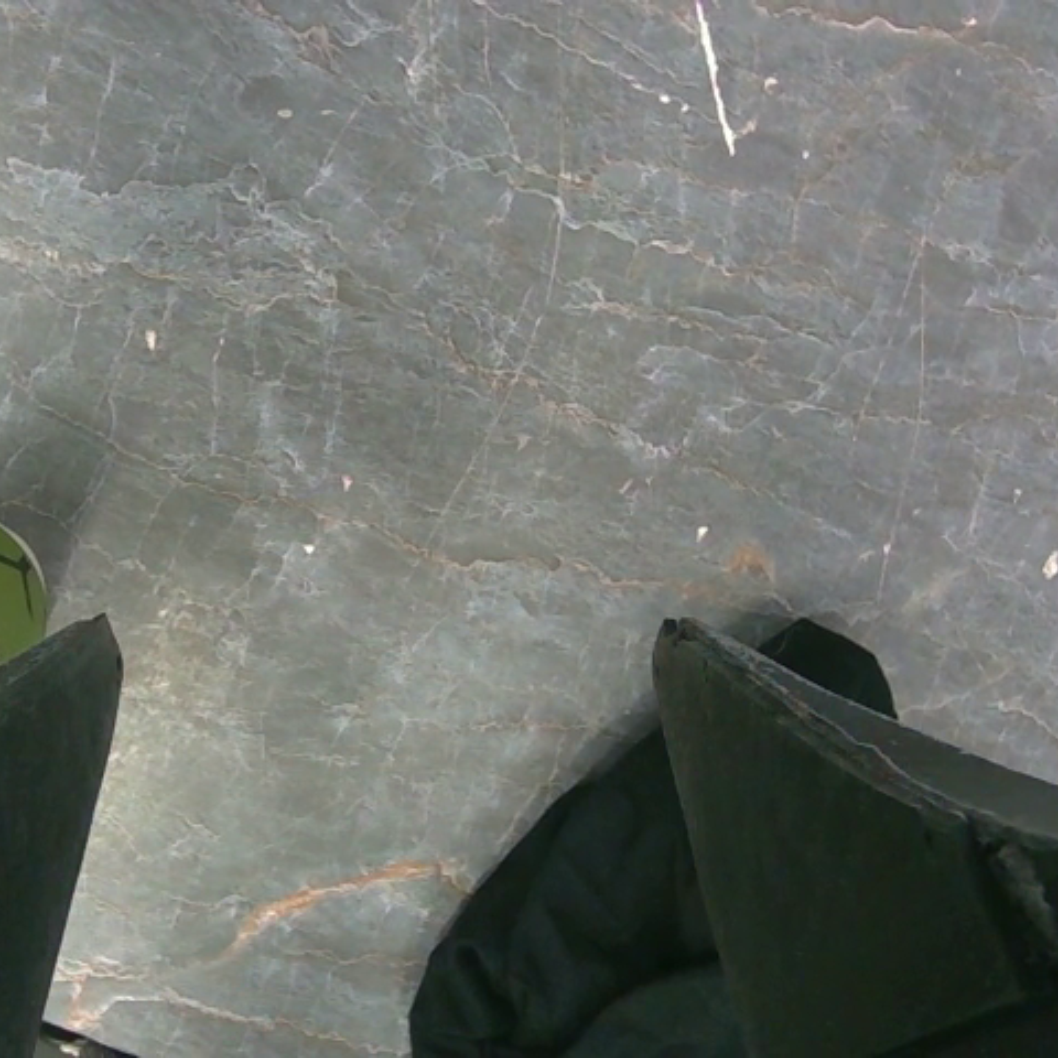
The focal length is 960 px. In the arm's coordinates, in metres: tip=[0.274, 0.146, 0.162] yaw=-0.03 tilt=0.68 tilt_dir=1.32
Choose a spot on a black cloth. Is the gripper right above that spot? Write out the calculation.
Black cloth: pixel (571, 970)
Where the gripper would land: (302, 477)
Offset right in the picture ≈ 0.082 m
Offset up in the picture ≈ -0.161 m
Picture right, in the arm's axes = (cos(yaw), sin(yaw)) = (cos(-0.03), sin(-0.03)) = (1.000, -0.030)
Picture up, in the arm's axes = (-sin(yaw), cos(yaw)) = (0.030, 1.000)
Move = offset right × picture right + offset up × picture up = 0.082 × (1.000, -0.030) + (-0.161) × (0.030, 1.000) = (0.077, -0.163) m
Target = tip + move = (0.274, 0.146) + (0.077, -0.163) = (0.351, -0.017) m
Distance to move = √(0.077² + (-0.163)²) = 0.180 m
Lined up (within 0.02 m)? 0.180 ≥ 0.02, so no
